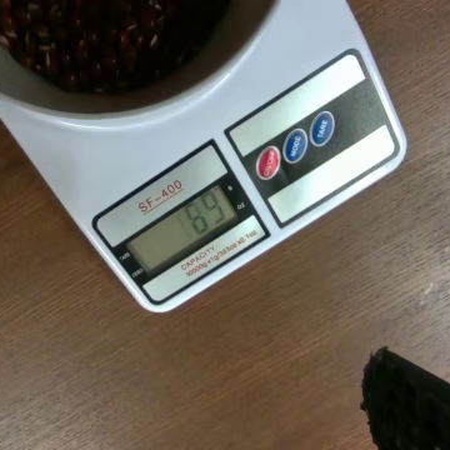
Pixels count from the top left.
- My fingers vs the white scale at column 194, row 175: how far apart, left to right, in centimetres?
- right 0.6 cm
- how far is the display at column 204, row 216 in front of gripper along the direction its pointing
[A] 17.9 cm
[B] 10.6 cm
- B
- Which side would I find the display at column 204, row 216 on relative to my fingers, left or right?
[A] left
[B] right
- B
- What is the depth gap between the gripper fingertips and the white scale, along the approach direction only?
[A] 5.2 cm
[B] 10.8 cm
[C] 2.5 cm
- B
- How far should the fingers shift up or down, in the wrist frame, to be in line with the white scale, in centimetres?
- up 1.0 cm
